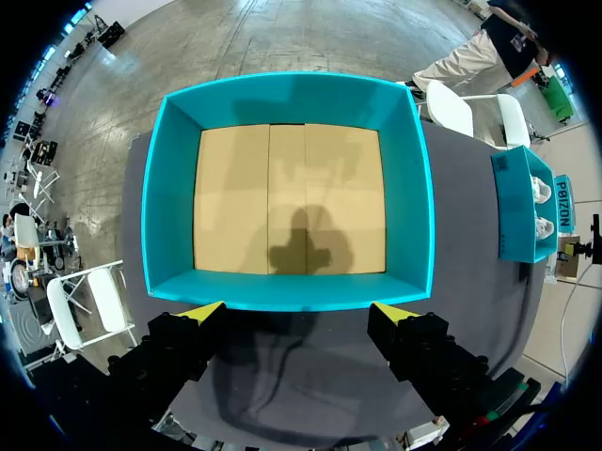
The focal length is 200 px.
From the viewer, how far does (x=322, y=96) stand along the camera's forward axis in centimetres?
25.1

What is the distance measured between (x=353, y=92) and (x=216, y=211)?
30.3 centimetres

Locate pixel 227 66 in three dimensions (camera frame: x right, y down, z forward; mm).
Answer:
(-591, -1346, 1132)

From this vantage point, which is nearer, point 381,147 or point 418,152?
point 418,152

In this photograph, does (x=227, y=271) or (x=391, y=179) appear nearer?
(x=391, y=179)

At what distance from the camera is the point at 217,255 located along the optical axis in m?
0.336

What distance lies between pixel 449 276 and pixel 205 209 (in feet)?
1.733

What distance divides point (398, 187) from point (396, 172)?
1.01 inches

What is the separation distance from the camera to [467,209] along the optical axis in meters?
0.345

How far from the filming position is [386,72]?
115.3 cm

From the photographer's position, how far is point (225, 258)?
336 mm

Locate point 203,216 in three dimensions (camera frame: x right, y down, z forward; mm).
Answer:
(-176, -25, 337)

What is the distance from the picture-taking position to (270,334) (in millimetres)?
342

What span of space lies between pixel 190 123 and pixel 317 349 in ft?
1.627

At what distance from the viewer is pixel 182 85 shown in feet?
3.709

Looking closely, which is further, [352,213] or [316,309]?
[352,213]

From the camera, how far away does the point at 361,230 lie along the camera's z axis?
1.111ft

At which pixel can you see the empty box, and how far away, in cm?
(169,188), 25.7 cm
